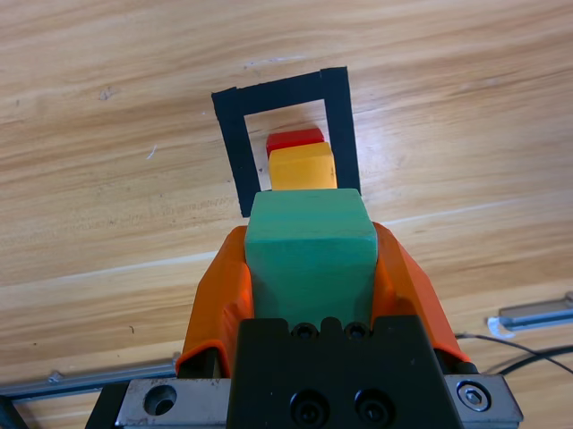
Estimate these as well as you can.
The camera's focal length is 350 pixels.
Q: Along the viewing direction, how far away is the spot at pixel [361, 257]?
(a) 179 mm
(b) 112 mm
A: b
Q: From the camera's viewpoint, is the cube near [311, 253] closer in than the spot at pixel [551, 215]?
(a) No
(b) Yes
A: b
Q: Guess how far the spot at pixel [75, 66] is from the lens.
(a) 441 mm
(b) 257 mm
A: b
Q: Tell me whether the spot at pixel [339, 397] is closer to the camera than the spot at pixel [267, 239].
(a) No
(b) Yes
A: b
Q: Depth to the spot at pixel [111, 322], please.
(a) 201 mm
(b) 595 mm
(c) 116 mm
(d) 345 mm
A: d
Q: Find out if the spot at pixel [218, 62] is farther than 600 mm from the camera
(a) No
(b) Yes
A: a
